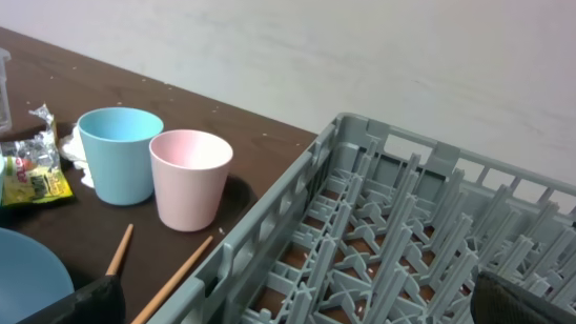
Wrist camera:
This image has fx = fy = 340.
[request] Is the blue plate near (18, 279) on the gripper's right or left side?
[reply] left
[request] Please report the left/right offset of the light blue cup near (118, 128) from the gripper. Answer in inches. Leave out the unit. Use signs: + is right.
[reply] -7.5
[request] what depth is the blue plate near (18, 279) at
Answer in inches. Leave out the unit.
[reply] 9.1
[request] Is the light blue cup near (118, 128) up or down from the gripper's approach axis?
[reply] down
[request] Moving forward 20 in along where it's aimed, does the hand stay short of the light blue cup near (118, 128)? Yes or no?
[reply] No
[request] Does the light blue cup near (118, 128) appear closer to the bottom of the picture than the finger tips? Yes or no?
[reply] No
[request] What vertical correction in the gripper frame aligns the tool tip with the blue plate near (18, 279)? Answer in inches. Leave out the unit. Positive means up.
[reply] -3.5
